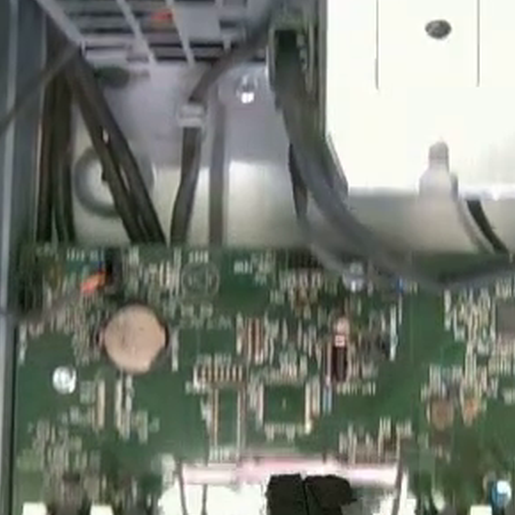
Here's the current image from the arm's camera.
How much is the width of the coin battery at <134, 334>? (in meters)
It measures about 0.021 m.
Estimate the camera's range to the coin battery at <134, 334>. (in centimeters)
I'd say 22.5 cm.
